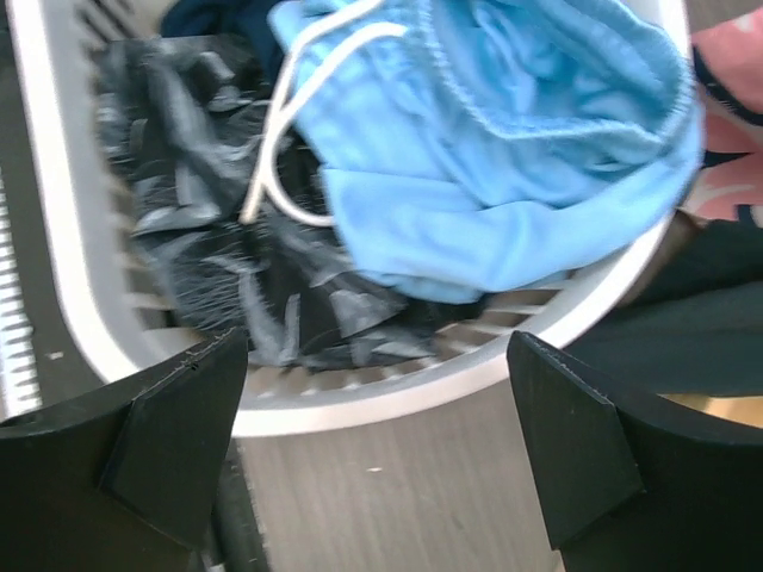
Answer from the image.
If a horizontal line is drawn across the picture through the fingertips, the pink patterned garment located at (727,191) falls above it.
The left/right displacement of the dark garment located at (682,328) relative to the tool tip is 16 cm to the right.
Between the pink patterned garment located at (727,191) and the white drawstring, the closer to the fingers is the white drawstring.
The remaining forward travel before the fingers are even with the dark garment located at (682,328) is 6 cm.
